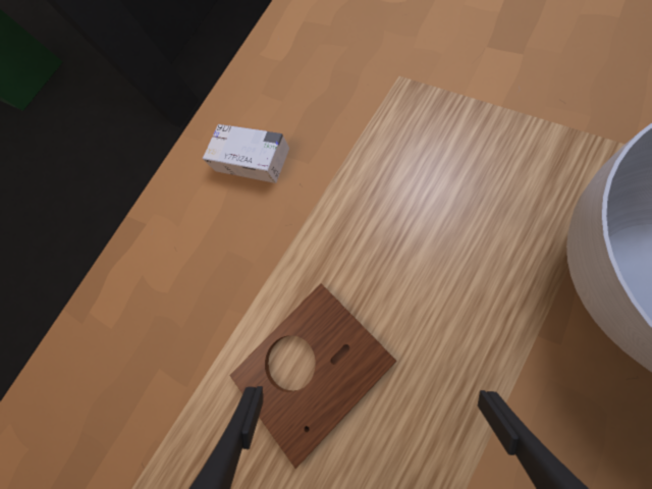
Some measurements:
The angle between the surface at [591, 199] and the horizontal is 87°.
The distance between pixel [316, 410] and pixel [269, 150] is 9 in.
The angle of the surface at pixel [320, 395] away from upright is 90°.
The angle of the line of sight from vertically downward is 21°.
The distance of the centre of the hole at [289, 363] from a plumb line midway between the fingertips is 3 in.
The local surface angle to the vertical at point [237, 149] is 90°.
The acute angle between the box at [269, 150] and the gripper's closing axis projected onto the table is 17°.
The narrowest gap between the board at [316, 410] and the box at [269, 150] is 5 in.
